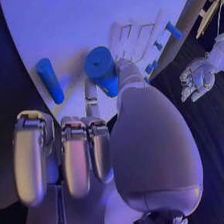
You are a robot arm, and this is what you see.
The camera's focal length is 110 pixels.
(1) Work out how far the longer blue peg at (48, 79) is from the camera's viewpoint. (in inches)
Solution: 3.3 in
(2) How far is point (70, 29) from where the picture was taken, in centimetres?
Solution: 8.7 cm
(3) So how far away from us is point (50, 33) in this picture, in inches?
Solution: 3.0 in
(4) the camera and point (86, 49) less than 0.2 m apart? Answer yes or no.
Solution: Yes
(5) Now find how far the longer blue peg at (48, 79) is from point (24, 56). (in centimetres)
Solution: 3.0 cm
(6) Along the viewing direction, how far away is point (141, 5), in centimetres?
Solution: 12.1 cm
